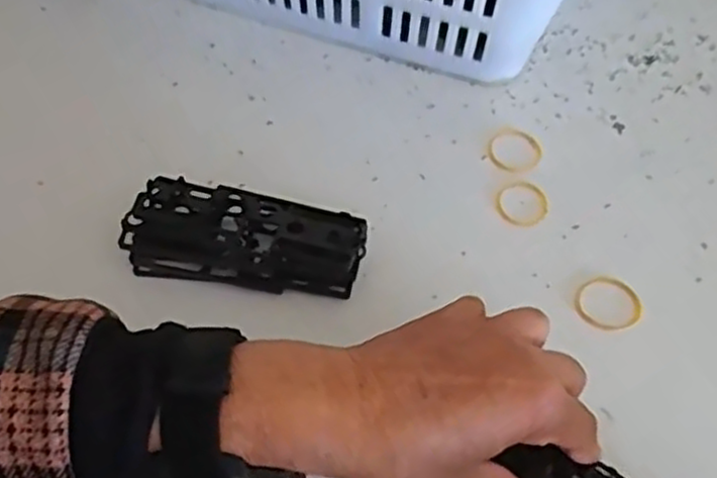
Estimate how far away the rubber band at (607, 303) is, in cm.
39.3
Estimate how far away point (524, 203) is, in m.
0.427
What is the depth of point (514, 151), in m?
0.446
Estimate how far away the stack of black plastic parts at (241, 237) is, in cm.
41.3
